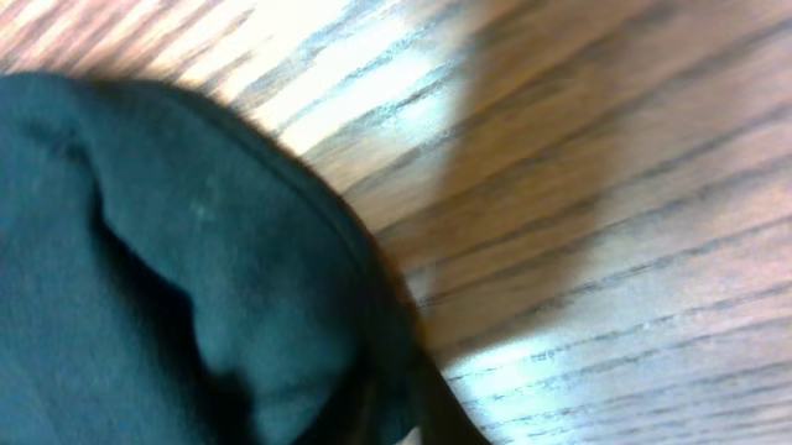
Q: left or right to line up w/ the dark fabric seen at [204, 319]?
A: left
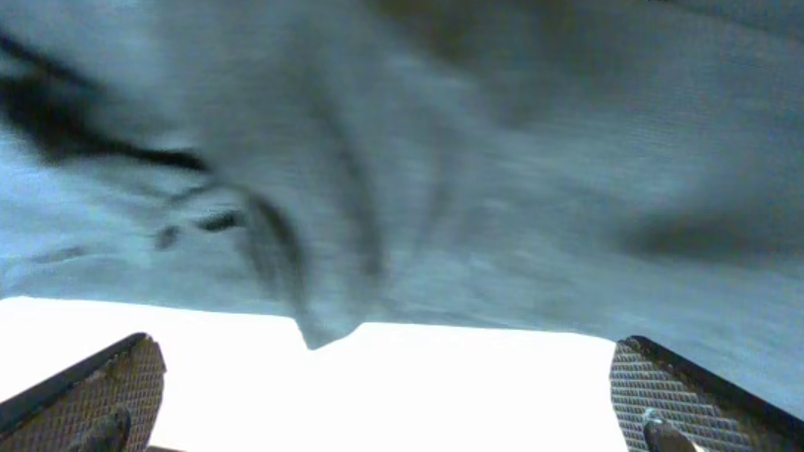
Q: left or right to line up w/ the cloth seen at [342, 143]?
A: left
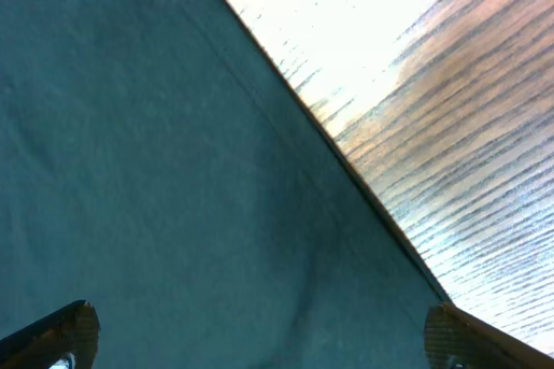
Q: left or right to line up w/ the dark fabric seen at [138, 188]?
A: left
